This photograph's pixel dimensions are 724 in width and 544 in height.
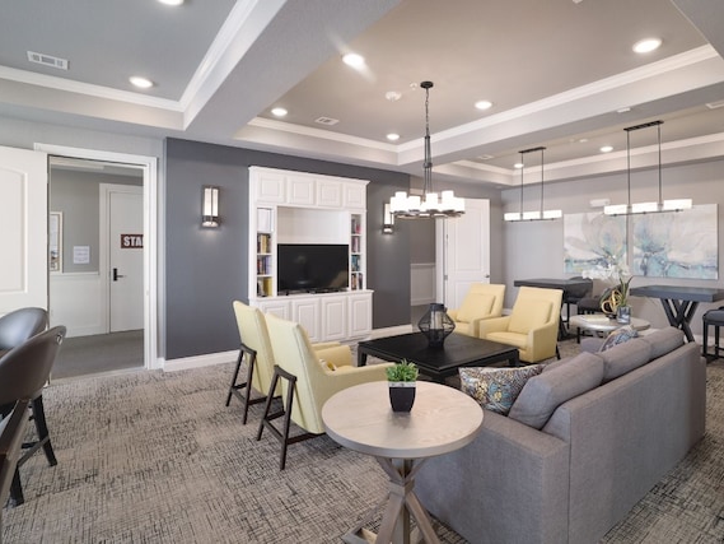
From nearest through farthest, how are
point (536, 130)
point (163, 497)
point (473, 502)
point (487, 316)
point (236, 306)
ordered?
point (473, 502)
point (163, 497)
point (236, 306)
point (536, 130)
point (487, 316)

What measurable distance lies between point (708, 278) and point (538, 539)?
6132 mm

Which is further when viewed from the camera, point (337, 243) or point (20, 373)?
point (337, 243)

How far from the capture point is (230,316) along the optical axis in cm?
534

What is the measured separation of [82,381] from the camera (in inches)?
180

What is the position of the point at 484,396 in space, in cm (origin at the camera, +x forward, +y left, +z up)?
(209, -62, -63)

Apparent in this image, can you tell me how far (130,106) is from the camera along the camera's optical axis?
14.2 ft

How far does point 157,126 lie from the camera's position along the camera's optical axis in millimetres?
4501

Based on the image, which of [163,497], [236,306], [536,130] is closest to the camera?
[163,497]

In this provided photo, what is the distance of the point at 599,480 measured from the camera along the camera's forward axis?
1.91 meters

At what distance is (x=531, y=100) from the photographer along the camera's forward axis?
14.1 feet

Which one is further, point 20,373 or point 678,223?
point 678,223

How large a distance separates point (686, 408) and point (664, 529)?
37.2 inches

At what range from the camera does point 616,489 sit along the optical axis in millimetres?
2034

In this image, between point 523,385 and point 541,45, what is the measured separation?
261 cm

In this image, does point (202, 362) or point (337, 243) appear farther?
point (337, 243)

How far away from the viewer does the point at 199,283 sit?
5.13m

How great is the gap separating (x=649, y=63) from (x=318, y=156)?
3.77 m

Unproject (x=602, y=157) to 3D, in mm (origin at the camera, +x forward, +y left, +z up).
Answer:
(6645, -3908, 1859)

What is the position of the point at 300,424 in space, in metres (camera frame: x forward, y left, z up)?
(2.89, 0.41, -1.04)

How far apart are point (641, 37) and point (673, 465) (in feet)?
9.76

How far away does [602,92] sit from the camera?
3.86 metres

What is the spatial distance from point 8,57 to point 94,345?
399cm
